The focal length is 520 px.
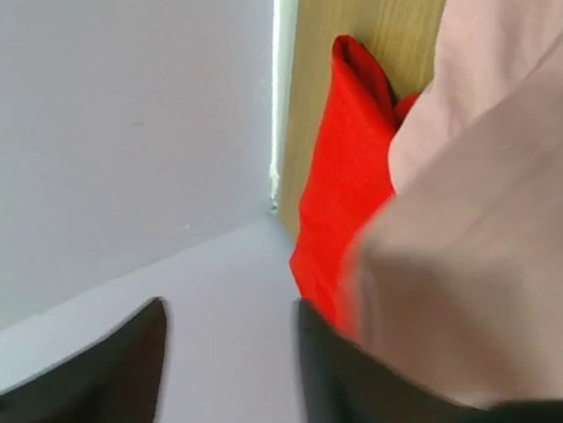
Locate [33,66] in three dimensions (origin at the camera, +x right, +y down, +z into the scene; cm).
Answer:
(-17.1, -9.9, 35.2)

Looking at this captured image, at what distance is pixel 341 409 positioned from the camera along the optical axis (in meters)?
0.070

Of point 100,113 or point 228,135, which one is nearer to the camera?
point 100,113

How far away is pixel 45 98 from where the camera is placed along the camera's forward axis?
37.5 cm

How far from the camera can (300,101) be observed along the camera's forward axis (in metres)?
0.435

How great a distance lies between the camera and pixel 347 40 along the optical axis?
0.320 m

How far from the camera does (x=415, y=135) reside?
0.263 m

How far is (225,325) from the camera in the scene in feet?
1.882

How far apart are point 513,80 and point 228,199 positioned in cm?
41.5

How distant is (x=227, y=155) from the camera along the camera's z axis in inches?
21.11

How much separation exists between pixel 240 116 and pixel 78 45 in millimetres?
176

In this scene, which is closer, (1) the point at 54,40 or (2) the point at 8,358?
(1) the point at 54,40

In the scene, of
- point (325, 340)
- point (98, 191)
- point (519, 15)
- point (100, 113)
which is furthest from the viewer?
point (98, 191)

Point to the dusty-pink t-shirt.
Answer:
[539, 248]

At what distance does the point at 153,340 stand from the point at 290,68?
1.193 ft

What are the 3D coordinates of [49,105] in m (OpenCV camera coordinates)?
(-0.173, -0.079, 0.381)

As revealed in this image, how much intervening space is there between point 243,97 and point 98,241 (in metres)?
0.213

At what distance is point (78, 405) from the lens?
0.231 feet
